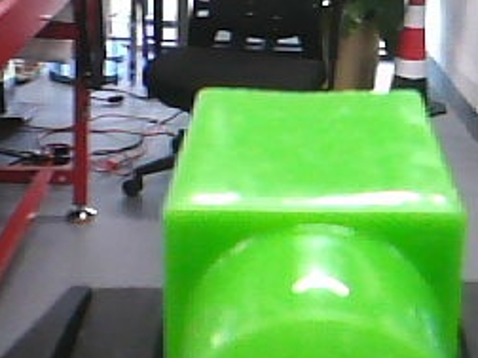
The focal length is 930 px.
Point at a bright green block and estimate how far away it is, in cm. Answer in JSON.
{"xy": [313, 235], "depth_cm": 9.0}
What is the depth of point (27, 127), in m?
3.136
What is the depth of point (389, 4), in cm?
344.1
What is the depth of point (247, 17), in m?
2.865
